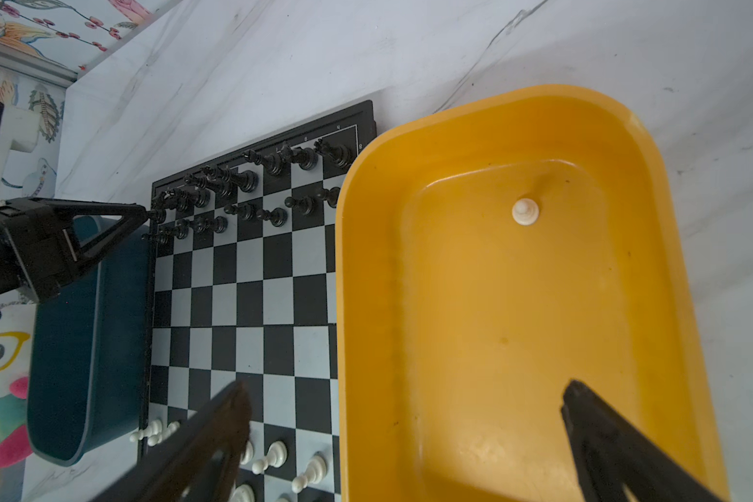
In the camera's view, which direction should the gripper travel to get farther from the white pawn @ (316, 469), left or right?
Answer:
right
If the gripper moved right, as seen from its wrist camera, would that carry it toward the white pawn?
Answer:
no
